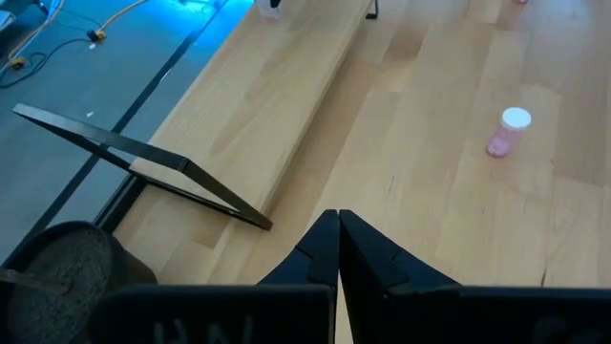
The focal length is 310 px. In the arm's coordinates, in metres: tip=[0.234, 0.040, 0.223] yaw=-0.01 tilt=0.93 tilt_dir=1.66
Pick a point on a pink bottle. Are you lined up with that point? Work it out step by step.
Pink bottle: pixel (506, 132)
Going straight down, the gripper lands at: (351, 321)
Offset right in the image: about 0.179 m
Offset up in the image: about 0.173 m
Image right, in the arm's axes = (cos(yaw), sin(yaw)) = (cos(-0.01), sin(-0.01)) = (1.000, -0.010)
Image up, in the arm's axes = (-sin(yaw), cos(yaw)) = (0.010, 1.000)
Move = offset right * image right + offset up * image up = 0.179 * (1.000, -0.010) + 0.173 * (0.010, 1.000) = (0.181, 0.171) m
Target = tip + move = (0.234, 0.040) + (0.181, 0.171) = (0.415, 0.211) m
Distance to move = sqrt(0.181^2 + 0.171^2) = 0.249 m
Lined up (within 0.02 m)? 0.249 >= 0.02, so no
